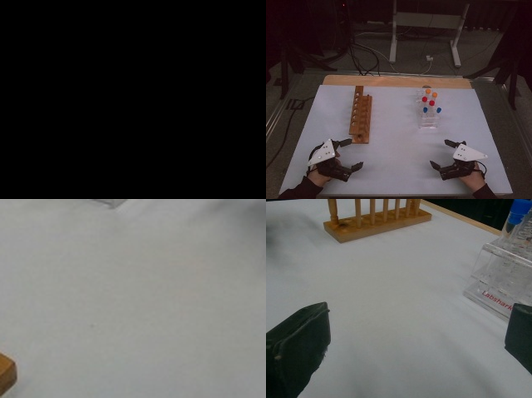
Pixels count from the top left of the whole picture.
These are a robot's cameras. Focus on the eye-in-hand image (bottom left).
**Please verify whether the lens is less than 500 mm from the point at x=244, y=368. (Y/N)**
Y

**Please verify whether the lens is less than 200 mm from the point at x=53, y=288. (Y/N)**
N

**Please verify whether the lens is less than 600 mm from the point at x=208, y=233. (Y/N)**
Y

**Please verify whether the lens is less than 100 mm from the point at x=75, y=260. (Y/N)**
N

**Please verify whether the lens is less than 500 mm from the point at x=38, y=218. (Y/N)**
Y

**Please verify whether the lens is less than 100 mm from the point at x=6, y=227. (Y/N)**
N

